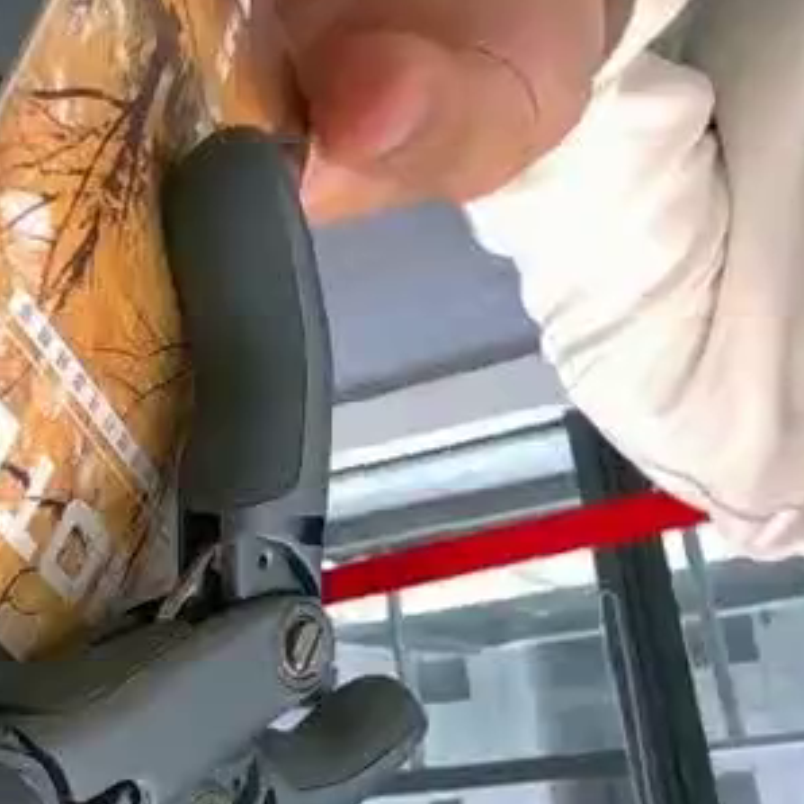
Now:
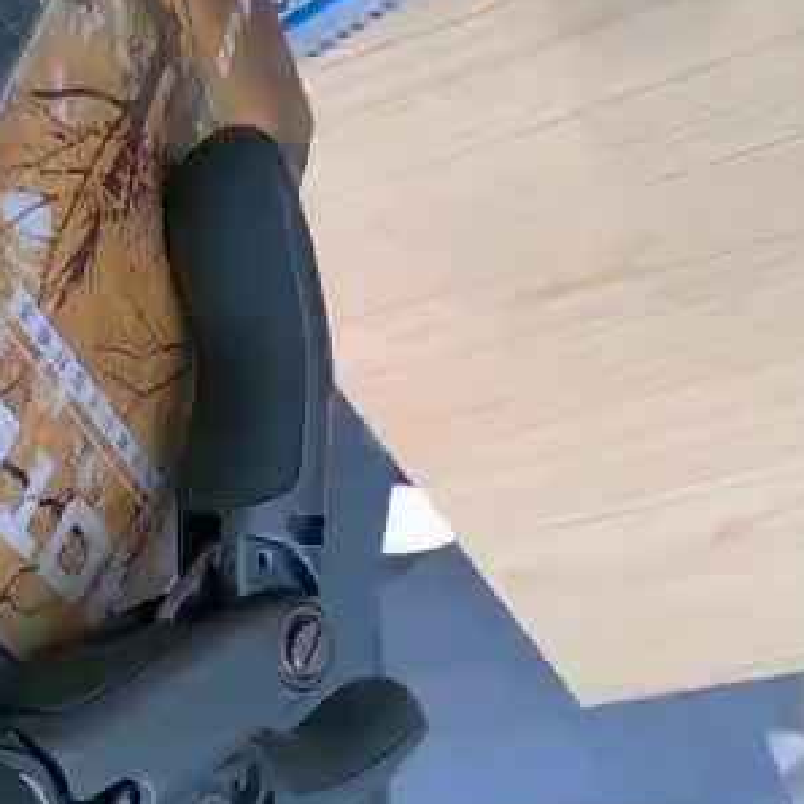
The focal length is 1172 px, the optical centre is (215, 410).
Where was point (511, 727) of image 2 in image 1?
[402, 260]
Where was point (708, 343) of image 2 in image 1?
out of view
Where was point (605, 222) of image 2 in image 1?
out of view
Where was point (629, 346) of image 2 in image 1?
out of view
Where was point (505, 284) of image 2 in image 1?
out of view
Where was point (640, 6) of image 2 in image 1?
out of view
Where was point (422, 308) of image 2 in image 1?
out of view
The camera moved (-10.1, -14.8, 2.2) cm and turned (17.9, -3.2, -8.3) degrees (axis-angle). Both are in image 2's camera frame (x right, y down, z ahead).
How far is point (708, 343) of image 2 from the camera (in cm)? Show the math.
Match in image 1: out of view, so can't triangulate
Estimated depth ≈ 34.5 cm
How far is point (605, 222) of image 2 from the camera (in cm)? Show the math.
Match in image 1: out of view, so can't triangulate
Estimated depth ≈ 30.7 cm
